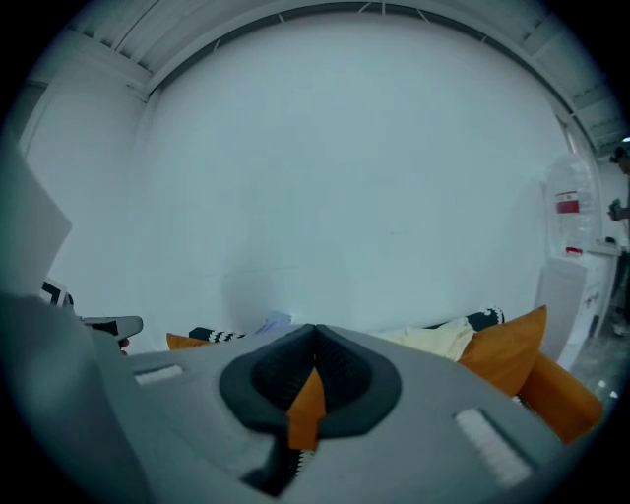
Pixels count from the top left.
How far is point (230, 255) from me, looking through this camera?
About 55.9 cm.
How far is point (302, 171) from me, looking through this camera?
About 47.8 cm.
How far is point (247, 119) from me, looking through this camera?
About 48.5 cm.
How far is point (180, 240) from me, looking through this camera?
About 60.4 cm.
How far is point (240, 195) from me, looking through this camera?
About 52.3 cm.
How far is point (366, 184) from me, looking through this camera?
About 45.1 cm.
